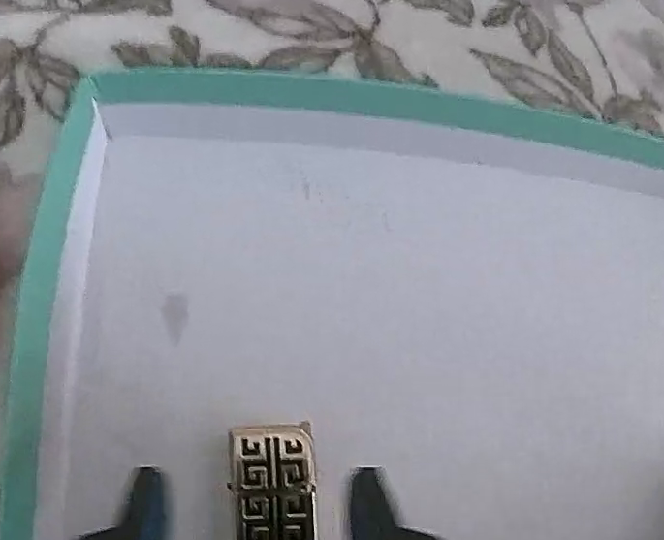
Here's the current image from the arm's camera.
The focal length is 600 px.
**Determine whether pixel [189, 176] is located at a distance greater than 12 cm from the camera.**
yes

